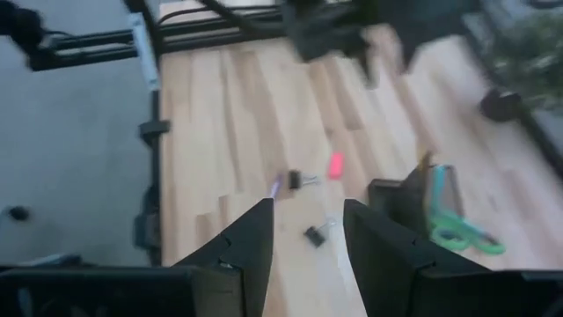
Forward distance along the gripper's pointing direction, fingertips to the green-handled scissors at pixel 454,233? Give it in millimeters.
About 214 mm, forward only.

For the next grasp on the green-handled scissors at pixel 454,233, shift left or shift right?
Pretty sure it's right.

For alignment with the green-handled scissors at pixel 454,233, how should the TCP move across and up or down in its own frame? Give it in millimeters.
You'd move 212 mm to the right and 162 mm down.

